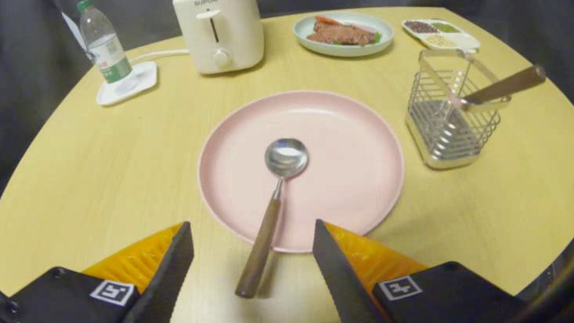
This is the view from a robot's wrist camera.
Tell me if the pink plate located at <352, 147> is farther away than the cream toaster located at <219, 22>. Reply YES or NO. NO
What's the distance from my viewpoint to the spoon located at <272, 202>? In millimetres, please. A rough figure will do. 220
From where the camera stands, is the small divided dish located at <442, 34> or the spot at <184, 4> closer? spot at <184, 4>
